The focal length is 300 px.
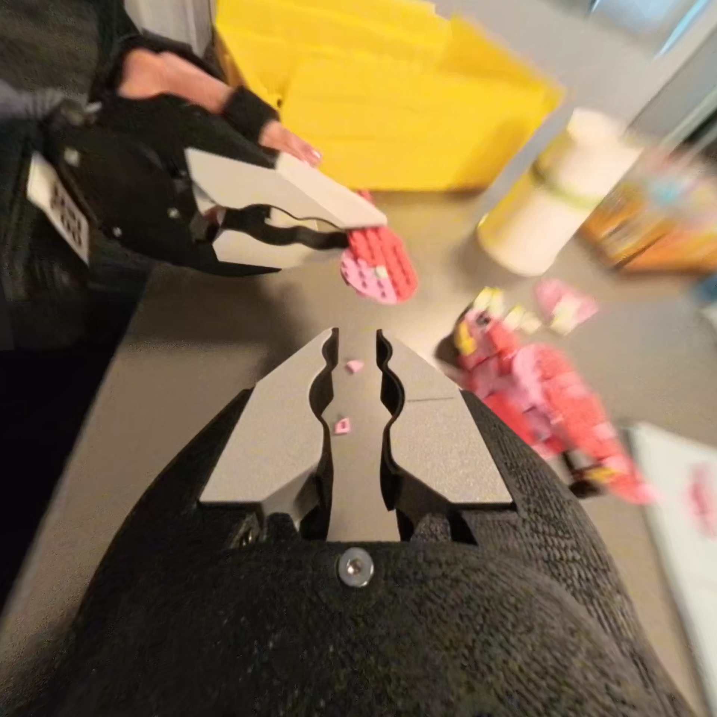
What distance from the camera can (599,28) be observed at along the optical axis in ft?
6.86

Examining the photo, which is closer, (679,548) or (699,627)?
(699,627)

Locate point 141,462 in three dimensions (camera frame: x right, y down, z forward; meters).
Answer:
(-0.105, 0.050, 0.146)

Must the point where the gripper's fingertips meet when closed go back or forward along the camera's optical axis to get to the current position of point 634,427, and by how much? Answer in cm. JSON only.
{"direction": "forward", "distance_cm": 7.8}

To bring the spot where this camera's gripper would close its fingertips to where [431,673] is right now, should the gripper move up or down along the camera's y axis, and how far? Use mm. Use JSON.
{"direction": "down", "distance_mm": 55}

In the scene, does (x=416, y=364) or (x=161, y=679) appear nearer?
(x=161, y=679)

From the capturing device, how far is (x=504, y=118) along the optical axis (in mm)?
295

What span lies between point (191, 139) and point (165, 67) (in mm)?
52

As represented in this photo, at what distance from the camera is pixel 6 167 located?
4.81 inches

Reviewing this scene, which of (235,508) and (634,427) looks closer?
(235,508)

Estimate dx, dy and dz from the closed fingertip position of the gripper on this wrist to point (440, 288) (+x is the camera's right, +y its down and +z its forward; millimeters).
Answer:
(72, -48, 111)

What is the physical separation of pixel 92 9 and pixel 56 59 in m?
0.67

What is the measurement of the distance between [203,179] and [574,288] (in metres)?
0.35

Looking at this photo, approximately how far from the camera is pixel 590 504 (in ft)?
0.63

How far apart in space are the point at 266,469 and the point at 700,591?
26.8 centimetres

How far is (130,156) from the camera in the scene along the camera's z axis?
0.14m

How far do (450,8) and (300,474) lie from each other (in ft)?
10.04

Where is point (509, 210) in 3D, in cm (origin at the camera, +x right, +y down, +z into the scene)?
(14.5, -14.2, 28.8)

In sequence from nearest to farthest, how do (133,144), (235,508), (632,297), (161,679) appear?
(161,679) < (235,508) < (133,144) < (632,297)

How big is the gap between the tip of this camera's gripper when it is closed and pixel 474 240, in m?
0.23

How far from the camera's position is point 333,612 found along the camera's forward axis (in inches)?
1.77

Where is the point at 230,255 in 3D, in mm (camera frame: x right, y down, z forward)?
(-80, -64, 187)

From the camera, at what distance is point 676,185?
0.38m

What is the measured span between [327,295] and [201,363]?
3.90 inches

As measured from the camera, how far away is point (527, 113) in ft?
0.98

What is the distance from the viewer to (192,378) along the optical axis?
172 millimetres

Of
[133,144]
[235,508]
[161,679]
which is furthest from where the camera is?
[133,144]
